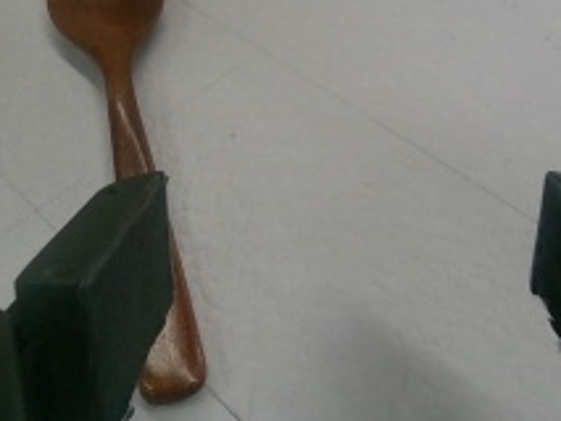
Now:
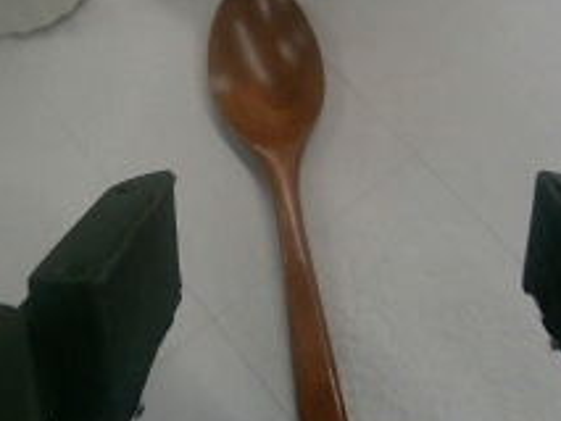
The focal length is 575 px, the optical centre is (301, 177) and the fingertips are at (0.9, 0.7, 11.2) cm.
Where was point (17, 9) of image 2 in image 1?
out of view
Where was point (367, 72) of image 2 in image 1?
out of view
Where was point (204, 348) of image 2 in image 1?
[20, 238]
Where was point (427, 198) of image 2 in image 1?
[277, 82]
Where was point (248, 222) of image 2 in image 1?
[84, 121]
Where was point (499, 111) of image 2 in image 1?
[345, 12]
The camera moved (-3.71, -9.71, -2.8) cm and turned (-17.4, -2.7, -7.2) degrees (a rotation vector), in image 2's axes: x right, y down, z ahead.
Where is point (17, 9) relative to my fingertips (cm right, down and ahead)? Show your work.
Match in image 1: out of view, so can't triangulate
Estimated depth: about 20.7 cm
Right of the camera = (x - centre x) * depth / focal length = (17 - 301) * 20.7 / 575 = -10.2 cm
Down from the camera = (y - centre y) * depth / focal length = (9 - 177) * 20.7 / 575 = -6.0 cm
From the fingertips = (right, down, depth) - fingertips = (-10.2, -6.0, 20.7) - (0.9, 0.7, 11.2) = (-11.1, -6.7, 9.5) cm
If I closed now, would that point be between the fingertips? no
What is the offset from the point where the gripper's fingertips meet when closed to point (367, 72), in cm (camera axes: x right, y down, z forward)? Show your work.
Match in image 1: out of view, so can't triangulate
Estimated depth: about 22.0 cm
Right of the camera = (x - centre x) * depth / focal length = (367 - 301) * 22.0 / 575 = 2.5 cm
Down from the camera = (y - centre y) * depth / focal length = (72 - 177) * 22.0 / 575 = -4.0 cm
From the fingertips = (right, down, depth) - fingertips = (2.5, -4.0, 22.0) - (0.9, 0.7, 11.2) = (1.6, -4.7, 10.8) cm
If I closed now, would that point be between the fingertips? no
